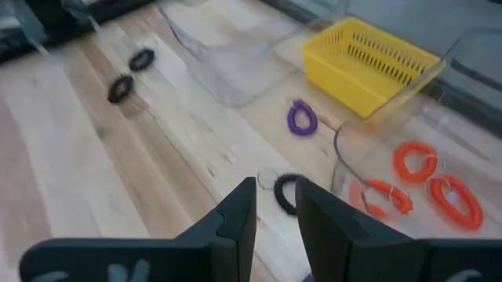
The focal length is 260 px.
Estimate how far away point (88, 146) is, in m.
0.346
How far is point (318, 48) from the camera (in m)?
0.372
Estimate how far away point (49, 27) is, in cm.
48.0
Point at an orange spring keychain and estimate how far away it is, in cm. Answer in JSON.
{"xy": [412, 146], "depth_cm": 30.7}
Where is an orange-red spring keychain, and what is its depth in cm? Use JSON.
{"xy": [469, 220], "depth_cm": 25.1}
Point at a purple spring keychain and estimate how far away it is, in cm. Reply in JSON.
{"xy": [300, 106], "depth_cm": 36.1}
